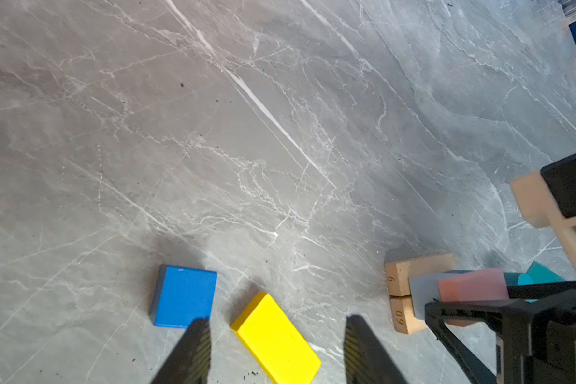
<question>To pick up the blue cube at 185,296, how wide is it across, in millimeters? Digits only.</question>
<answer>33</answer>
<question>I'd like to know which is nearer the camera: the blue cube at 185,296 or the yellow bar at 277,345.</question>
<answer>blue cube</answer>
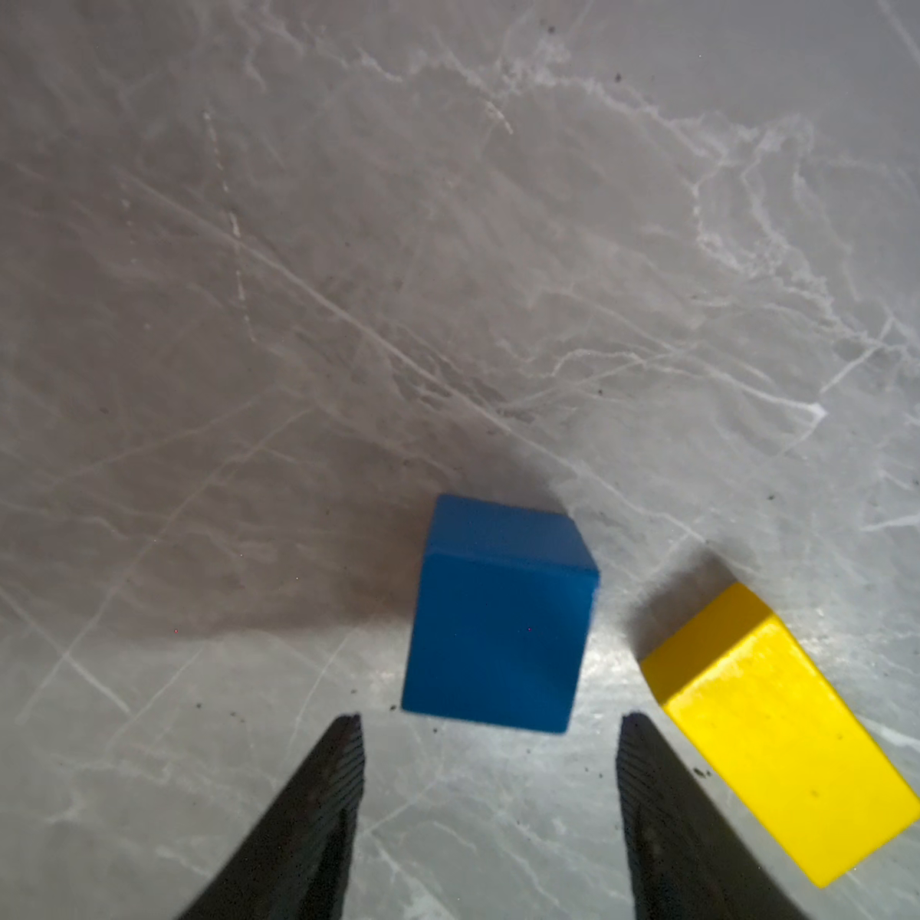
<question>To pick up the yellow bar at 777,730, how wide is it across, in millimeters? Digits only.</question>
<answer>30</answer>
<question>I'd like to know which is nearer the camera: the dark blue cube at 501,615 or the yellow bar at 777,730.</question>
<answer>dark blue cube</answer>
